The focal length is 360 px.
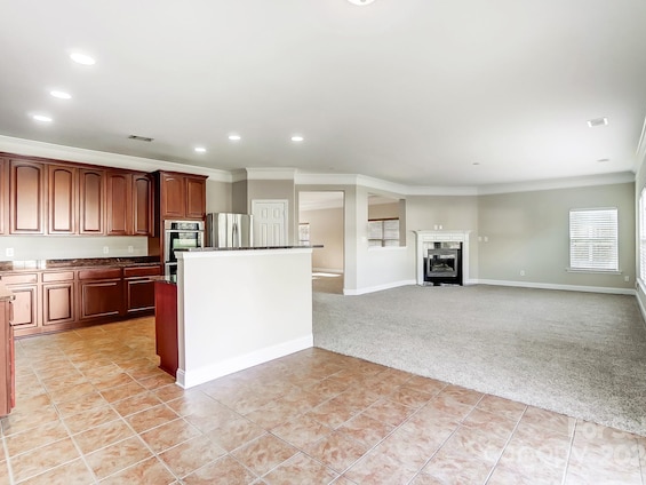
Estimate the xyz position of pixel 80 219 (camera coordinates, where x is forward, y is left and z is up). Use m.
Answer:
(5.09, 3.48, 0.34)

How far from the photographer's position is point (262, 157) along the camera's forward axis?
5879mm

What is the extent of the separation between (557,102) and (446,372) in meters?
2.88

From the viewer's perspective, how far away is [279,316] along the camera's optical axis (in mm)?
3754

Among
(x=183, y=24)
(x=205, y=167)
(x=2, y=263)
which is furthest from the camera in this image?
(x=205, y=167)

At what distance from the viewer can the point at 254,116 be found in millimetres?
3945

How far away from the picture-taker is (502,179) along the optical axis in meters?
8.13

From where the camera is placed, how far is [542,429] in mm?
2300

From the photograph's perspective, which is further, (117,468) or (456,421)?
(456,421)

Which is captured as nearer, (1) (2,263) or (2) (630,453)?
(2) (630,453)

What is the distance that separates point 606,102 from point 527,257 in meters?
5.87

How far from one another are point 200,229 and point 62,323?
94.9 inches

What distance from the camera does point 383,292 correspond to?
8074mm

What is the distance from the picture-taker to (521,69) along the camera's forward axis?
2.89m

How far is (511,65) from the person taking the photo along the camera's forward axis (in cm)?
283

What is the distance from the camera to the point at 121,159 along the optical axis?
5.66 metres

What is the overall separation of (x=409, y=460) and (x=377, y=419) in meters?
0.46

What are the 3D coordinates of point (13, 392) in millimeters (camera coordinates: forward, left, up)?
(2492, 2181, -1059)

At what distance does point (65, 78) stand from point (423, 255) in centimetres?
827

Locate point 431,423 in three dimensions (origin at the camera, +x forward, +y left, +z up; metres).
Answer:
(2.38, -0.72, -1.21)

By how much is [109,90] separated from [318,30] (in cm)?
212

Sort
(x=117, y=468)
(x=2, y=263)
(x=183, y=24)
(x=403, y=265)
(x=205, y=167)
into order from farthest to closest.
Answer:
(x=403, y=265)
(x=205, y=167)
(x=2, y=263)
(x=183, y=24)
(x=117, y=468)
